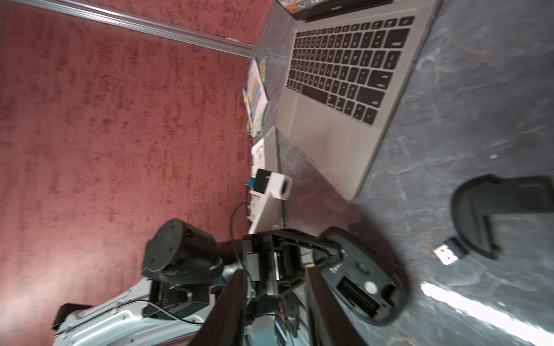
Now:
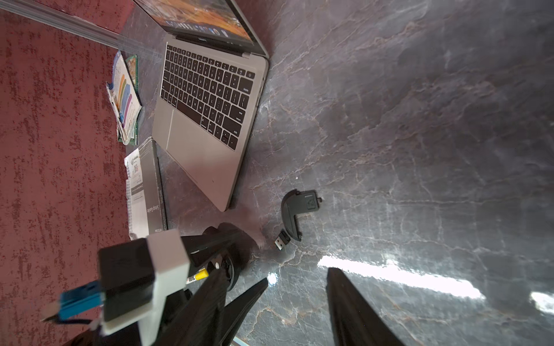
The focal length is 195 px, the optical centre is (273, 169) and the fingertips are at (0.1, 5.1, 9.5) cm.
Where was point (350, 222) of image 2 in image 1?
out of view
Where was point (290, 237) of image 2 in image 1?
[470, 250]
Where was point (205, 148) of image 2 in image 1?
[331, 129]
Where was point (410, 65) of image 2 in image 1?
out of view
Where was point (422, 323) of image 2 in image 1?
out of view
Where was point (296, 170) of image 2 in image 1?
[494, 144]
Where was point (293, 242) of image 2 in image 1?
[475, 258]
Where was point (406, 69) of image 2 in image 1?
out of view
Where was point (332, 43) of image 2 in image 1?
out of view
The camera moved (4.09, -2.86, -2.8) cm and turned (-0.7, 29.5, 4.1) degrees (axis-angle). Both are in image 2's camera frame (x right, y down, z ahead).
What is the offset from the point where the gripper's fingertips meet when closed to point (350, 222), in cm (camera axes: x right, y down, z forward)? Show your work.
Match in image 1: out of view, so can't triangulate
Depth ≈ 19.1 cm
Right of the camera ≈ 7.6 cm
Down from the camera ≈ 4.9 cm
From the fingertips = (right, down, depth) − fingertips = (7.6, 4.9, 19.1) − (0.1, 5.1, 9.5) = (7.5, -0.2, 9.6) cm
Between the fingers? no
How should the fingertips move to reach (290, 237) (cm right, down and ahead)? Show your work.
Match in image 1: (470, 250)
Lens distortion: small
Without the rotation = (470, 250) rotated by (0.7, -29.5, -4.1) degrees = (331, 218)
Shift in x = 331 − 290 = 41 px
Pixels from centre = 331 − 273 = 58 px
Depth = (focal length × move right − pixels from centre × move ahead) ÷ shift = (195 × 4.09 − 58 × (-2.8)) ÷ 41 = (797.55 − (-162.4)) ÷ 41 = 959.95 ÷ 41 = 23.4 cm
Right of the camera ≈ 2.1 cm
Down from the camera ≈ 7.7 cm
From the fingertips = (right, down, depth) − fingertips = (2.1, 7.7, 23.4) − (0.1, 5.1, 9.5) = (2.0, 2.6, 13.9) cm
Between the fingers? no
